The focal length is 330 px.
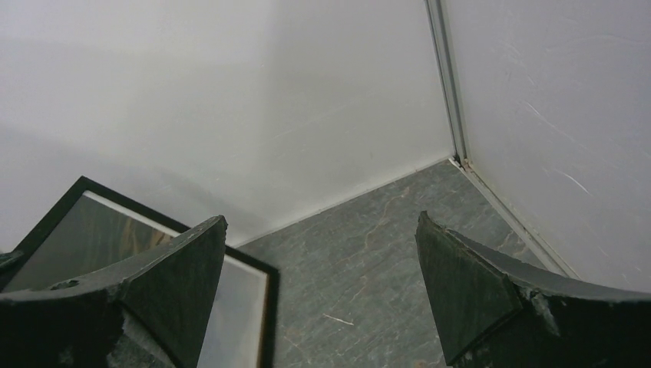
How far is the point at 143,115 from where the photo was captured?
2.318 feet

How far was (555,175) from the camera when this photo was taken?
1.627ft

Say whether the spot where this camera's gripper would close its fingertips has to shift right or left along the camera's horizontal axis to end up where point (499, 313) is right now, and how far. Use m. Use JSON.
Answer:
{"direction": "right", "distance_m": 0.043}

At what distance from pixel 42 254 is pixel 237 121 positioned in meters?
0.42

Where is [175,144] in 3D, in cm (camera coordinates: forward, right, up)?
(75.5, -33.9, 9.3)

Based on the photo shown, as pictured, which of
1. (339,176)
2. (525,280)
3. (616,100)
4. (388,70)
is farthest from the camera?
(339,176)

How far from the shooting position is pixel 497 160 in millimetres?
676

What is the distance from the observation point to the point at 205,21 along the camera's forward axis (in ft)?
2.04

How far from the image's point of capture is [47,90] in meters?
0.66

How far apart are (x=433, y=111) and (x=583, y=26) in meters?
0.45

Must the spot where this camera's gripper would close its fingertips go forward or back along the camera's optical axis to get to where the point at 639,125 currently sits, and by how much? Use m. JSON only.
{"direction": "forward", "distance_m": 0.173}

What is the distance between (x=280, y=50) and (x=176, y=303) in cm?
64.9

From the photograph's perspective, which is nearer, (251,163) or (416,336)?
(416,336)

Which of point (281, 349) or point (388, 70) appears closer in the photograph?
point (281, 349)

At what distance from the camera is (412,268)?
2.125ft

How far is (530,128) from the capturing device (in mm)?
511

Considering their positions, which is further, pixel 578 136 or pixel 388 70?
pixel 388 70

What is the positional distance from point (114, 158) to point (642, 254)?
3.079 feet

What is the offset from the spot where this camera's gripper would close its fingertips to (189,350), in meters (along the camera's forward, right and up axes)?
(-0.042, -0.042, -0.037)

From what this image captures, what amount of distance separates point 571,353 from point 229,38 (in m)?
0.70

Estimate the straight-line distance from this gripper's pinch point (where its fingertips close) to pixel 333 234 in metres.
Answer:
0.66

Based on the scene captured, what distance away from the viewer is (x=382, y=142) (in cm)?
81.8

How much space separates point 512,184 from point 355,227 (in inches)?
13.48

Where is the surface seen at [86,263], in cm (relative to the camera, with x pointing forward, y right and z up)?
(50.3, -36.3, -11.9)

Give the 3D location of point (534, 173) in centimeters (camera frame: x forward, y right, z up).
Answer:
(55.2, 35.3, 2.0)

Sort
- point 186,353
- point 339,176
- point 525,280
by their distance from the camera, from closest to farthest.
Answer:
point 525,280
point 186,353
point 339,176

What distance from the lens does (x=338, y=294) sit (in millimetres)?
671
